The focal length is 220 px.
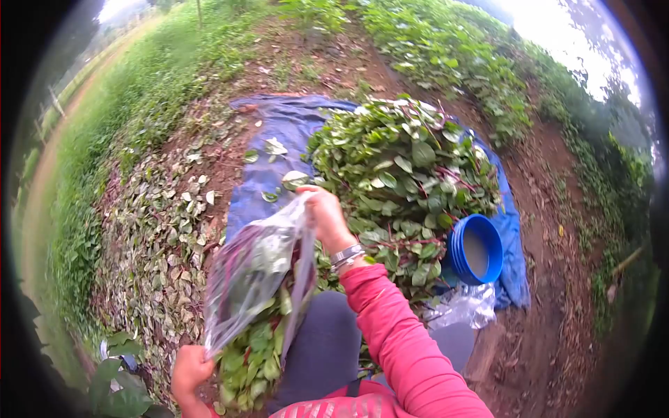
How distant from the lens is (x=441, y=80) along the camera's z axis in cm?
154.5

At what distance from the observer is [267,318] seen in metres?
0.347

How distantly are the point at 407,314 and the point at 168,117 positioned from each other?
2.044 m

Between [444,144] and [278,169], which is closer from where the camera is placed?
[444,144]

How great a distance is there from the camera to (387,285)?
12.57 inches

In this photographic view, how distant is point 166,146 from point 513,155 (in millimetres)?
3283

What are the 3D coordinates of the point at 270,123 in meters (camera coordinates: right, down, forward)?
(-0.398, -0.518, 1.107)

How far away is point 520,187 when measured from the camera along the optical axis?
4.963 feet

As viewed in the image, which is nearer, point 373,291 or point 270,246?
point 373,291

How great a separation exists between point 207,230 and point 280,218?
2.327ft

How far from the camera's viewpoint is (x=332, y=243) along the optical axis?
36.0cm

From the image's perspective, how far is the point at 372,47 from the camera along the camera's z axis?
2056 mm

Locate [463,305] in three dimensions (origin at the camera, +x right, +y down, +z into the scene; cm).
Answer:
(58.4, 43.2, 82.1)

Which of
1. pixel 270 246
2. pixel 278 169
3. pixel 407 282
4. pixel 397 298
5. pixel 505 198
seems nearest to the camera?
pixel 397 298

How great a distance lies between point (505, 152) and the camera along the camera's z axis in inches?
64.93

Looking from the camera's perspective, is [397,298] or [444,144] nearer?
[397,298]

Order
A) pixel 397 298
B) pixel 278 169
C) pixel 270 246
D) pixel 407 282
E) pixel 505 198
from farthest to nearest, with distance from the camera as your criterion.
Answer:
pixel 505 198
pixel 278 169
pixel 407 282
pixel 270 246
pixel 397 298

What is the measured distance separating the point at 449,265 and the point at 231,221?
0.951 m

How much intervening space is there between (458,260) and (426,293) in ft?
0.593

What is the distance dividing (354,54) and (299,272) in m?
2.309

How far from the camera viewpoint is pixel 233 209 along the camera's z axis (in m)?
0.901

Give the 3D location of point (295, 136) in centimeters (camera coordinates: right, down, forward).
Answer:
(-23.9, -41.7, 109.1)

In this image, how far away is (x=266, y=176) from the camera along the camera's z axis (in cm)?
95.0
